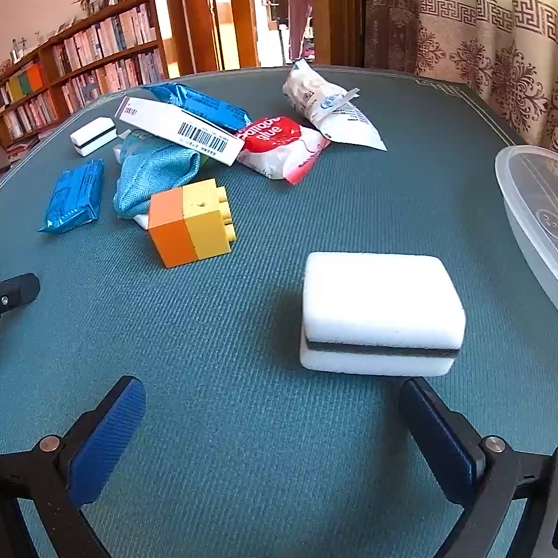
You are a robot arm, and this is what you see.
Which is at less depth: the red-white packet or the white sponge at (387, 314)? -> The white sponge, I think.
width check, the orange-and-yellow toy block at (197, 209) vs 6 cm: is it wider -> No.
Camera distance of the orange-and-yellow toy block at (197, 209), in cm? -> Estimated at 14.6 cm.
